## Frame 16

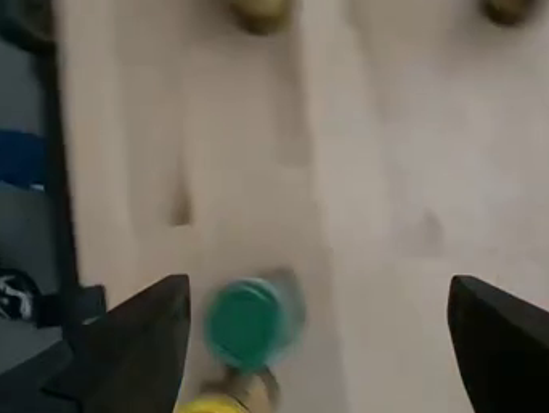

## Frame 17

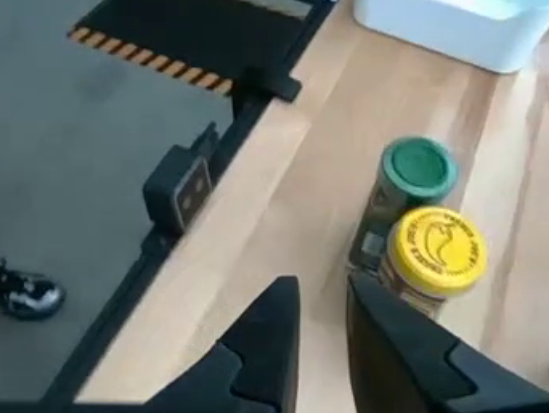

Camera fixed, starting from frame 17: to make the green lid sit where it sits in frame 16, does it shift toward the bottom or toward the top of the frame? toward the bottom
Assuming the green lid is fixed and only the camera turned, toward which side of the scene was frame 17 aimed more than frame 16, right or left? left
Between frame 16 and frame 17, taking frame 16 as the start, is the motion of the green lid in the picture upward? yes
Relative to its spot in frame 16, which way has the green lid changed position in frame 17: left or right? right
